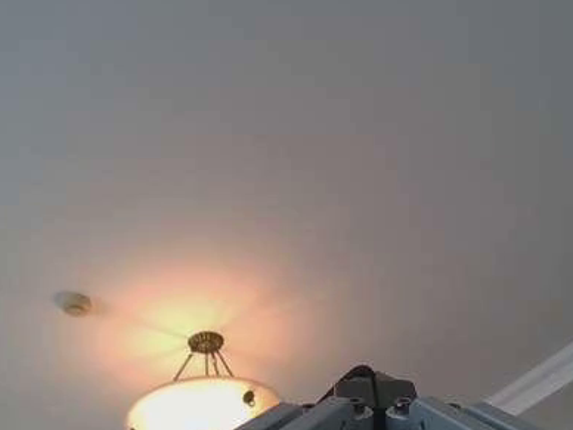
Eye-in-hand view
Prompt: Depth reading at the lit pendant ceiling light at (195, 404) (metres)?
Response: Close to 1.95 metres.

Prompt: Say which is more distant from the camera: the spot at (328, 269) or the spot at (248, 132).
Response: It's the spot at (328, 269).

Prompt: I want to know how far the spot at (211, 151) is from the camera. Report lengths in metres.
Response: Estimated at 1.77 metres.

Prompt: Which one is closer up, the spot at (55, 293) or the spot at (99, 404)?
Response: The spot at (55, 293) sits closer.

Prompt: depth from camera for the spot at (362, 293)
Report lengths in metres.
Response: Depth: 2.28 metres.

